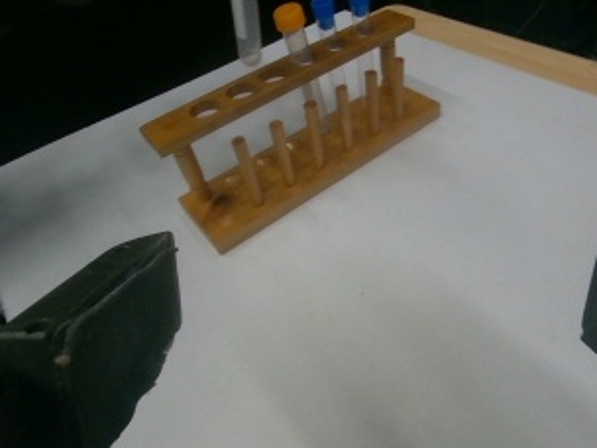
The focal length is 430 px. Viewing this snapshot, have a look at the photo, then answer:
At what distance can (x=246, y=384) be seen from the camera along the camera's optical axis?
0.251 metres

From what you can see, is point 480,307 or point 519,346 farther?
point 480,307

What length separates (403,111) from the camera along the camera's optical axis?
15.11 inches

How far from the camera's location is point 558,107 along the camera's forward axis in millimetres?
373

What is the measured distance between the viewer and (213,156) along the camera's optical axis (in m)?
0.414

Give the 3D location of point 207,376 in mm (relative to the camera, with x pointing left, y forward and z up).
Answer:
(54, 259, -91)

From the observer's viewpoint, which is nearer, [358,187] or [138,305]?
[138,305]

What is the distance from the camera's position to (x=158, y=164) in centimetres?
42.2

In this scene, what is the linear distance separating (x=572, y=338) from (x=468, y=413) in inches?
3.02

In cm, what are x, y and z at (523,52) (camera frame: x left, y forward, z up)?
(-26.9, 48.6, 20.6)

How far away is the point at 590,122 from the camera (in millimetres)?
350

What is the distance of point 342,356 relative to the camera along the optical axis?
251mm

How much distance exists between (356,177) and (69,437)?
31.3cm

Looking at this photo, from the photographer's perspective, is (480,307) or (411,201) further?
(411,201)

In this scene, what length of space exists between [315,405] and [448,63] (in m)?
0.389

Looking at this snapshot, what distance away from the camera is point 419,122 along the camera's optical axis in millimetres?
380

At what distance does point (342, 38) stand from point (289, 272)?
0.630 ft

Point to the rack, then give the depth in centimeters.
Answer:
(315, 158), 34.5 centimeters
